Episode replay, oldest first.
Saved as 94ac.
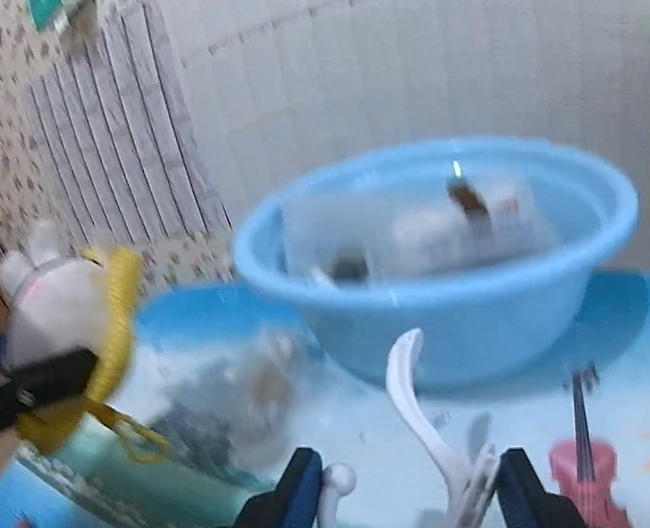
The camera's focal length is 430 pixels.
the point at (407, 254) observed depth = 20.0 centimetres
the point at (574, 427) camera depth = 17.9 centimetres
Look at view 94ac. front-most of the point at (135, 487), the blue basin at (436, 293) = the blue basin at (436, 293)
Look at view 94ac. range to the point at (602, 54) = 53.2 centimetres
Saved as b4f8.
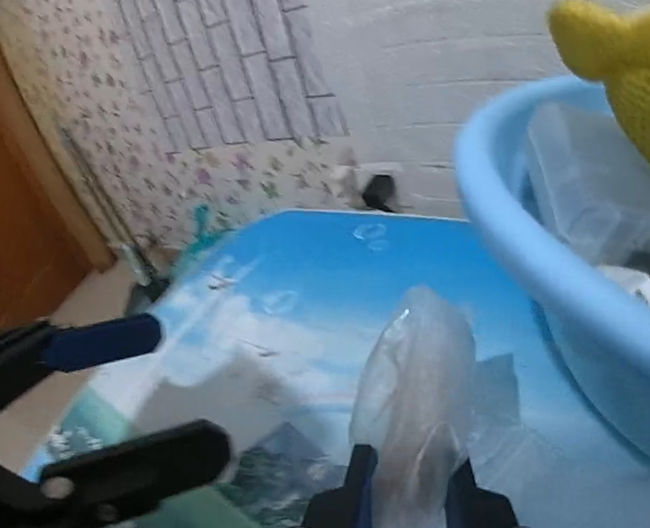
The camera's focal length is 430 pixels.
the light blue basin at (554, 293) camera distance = 7.1 centimetres
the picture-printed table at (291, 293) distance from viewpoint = 26.9 centimetres
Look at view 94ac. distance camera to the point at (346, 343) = 22.9 centimetres
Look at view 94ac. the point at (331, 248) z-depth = 26.4 centimetres
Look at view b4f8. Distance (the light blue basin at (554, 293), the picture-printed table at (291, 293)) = 20.9 centimetres
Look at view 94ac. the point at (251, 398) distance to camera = 25.8 centimetres
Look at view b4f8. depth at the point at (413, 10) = 59.2 centimetres
